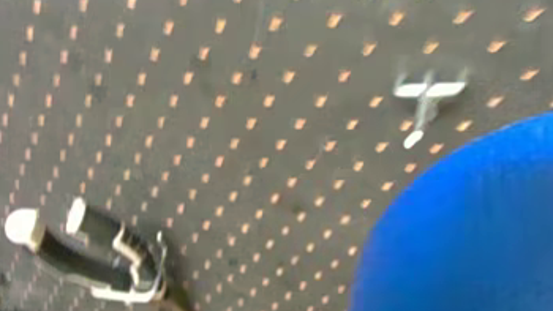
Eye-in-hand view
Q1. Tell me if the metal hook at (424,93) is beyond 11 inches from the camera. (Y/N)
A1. N.

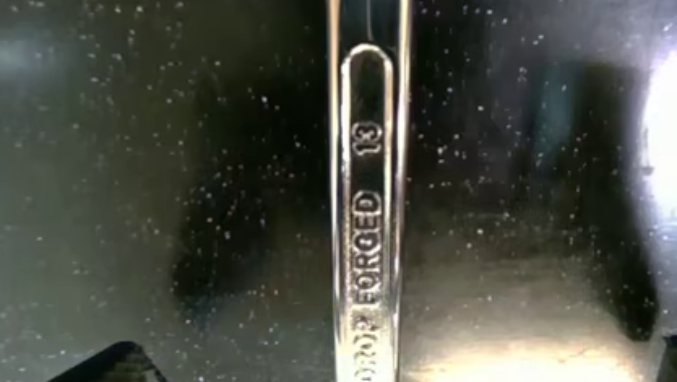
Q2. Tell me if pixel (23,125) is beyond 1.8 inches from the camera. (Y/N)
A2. Y.

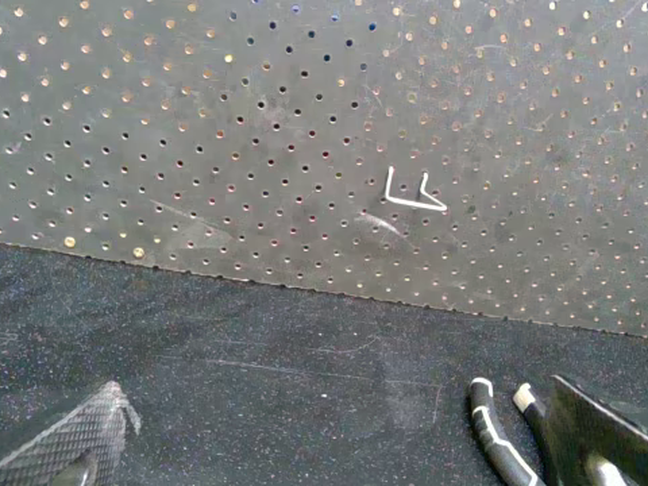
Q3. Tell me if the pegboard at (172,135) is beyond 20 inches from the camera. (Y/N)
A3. N.

